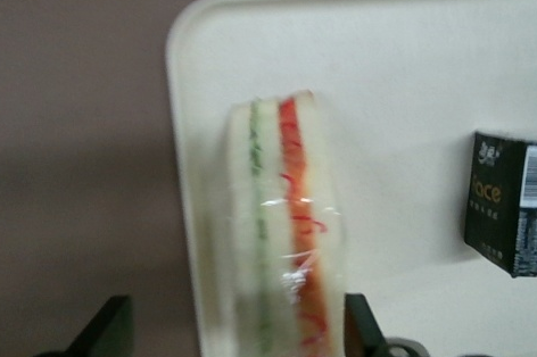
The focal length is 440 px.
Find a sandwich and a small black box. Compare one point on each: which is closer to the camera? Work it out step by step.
Sandwich: at (280, 231), depth ≈ 19.1 cm
Small black box: at (514, 202), depth ≈ 22.7 cm
Comparison: 19.1 < 22.7
Closer to the camera: sandwich
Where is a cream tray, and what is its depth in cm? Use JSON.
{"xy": [446, 60], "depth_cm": 27.5}
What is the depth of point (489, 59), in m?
0.279
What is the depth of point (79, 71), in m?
0.251
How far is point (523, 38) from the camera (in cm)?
28.1
